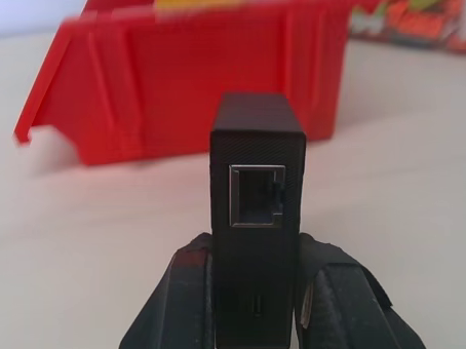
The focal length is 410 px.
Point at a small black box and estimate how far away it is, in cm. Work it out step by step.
Location: (258, 224)
Endpoints: (211, 221), (299, 221)
Size in the image = 299 - 211 = 88 px
Real size ≈ 1.8 cm
Depth = focal length · real size / size in the image = 410 · 1.8 / 88 = 8.4 cm
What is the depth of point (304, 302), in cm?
8.2
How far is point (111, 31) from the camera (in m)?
0.18
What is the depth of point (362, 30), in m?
0.36
